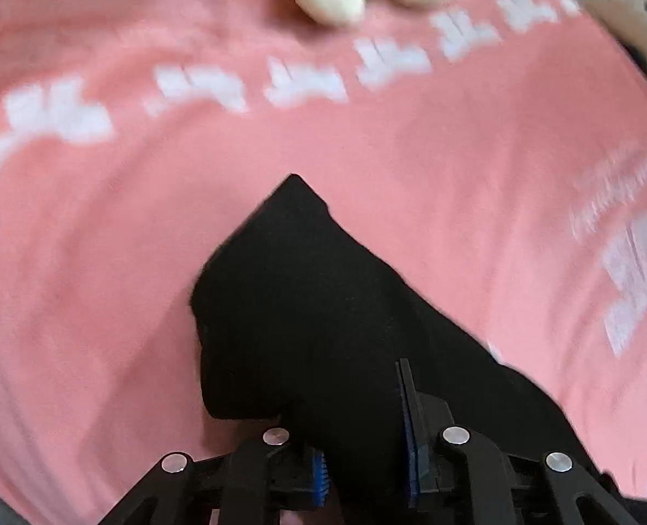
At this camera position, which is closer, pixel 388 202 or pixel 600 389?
pixel 388 202

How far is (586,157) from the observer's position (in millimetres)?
422

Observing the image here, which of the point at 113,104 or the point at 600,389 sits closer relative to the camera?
the point at 113,104

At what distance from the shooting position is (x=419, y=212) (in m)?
0.353

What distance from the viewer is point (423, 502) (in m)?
0.056

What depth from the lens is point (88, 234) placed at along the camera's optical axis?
0.499 feet

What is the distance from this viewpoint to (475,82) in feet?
1.391

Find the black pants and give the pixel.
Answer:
(312, 303)

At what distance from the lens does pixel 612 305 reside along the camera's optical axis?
454mm

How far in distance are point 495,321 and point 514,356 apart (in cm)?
5.6

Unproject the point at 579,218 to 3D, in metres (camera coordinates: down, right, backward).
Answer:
(-0.083, 0.416, -0.435)

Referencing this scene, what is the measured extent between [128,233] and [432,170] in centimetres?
34.5

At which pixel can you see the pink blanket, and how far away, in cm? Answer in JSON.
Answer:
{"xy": [422, 184], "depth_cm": 37.6}

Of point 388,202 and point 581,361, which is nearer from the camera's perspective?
point 388,202

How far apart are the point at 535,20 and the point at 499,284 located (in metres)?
0.492

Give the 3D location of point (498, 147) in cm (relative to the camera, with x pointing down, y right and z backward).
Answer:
(-17.3, 24.7, -42.2)

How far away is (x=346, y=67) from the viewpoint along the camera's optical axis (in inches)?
16.10

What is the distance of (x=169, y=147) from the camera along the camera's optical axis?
21.2 centimetres

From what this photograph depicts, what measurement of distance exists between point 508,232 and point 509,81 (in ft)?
0.838
